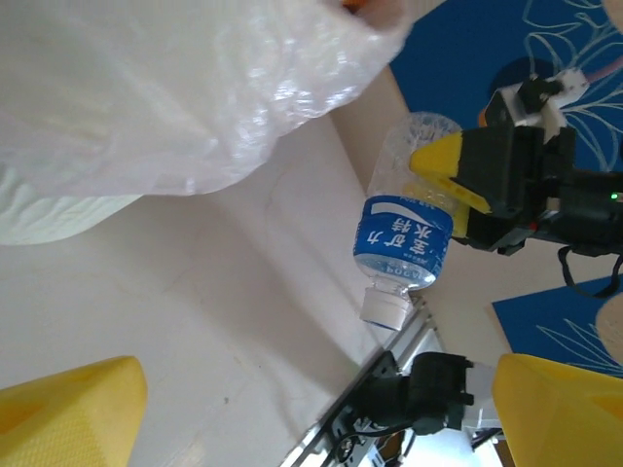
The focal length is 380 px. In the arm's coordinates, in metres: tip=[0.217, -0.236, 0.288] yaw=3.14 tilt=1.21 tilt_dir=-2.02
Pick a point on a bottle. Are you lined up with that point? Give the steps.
Bottle: at (405, 226)
Where the gripper would land if lowered straight down: (3, 436)
Offset right in the image ≈ 0.131 m
Offset up in the image ≈ 0.120 m
Image right, in the arm's axes = (cos(yaw), sin(yaw)) = (cos(3.14), sin(3.14)) = (-1.000, 0.002)
Image up, in the arm's axes = (-sin(yaw), cos(yaw)) = (-0.002, -1.000)
Move = offset right · image right + offset up · image up = 0.131 · (-1.000, 0.002) + 0.120 · (-0.002, -1.000) = (-0.131, -0.120) m
Goal = tip + move = (0.217, -0.236) + (-0.131, -0.120) = (0.086, -0.356) m
Distance to move = √((-0.131)² + (-0.120)²) = 0.178 m
Lined up (within 0.02 m)? 0.178 ≥ 0.02, so no
